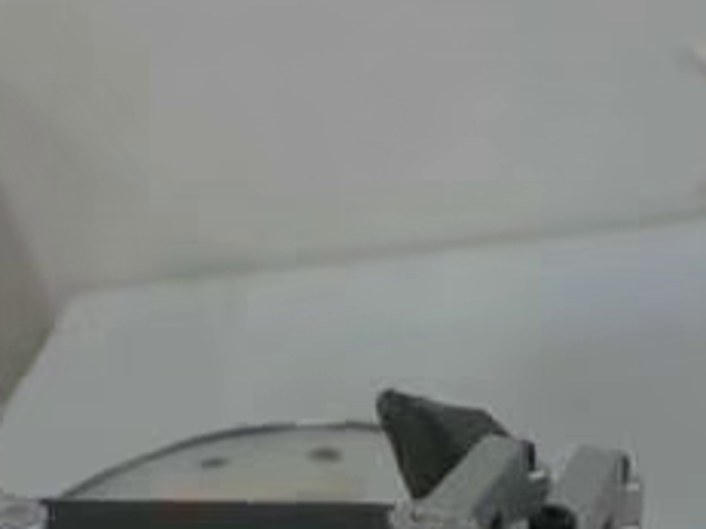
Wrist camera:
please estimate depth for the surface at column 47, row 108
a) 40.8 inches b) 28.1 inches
b
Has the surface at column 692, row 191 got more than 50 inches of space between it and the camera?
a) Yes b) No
b
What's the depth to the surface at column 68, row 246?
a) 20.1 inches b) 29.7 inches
b
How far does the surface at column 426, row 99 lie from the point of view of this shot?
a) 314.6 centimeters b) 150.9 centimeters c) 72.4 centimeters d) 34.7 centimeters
c
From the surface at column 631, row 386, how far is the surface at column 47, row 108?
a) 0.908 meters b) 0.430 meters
b
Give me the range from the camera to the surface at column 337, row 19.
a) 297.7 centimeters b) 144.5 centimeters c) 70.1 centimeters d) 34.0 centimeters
c
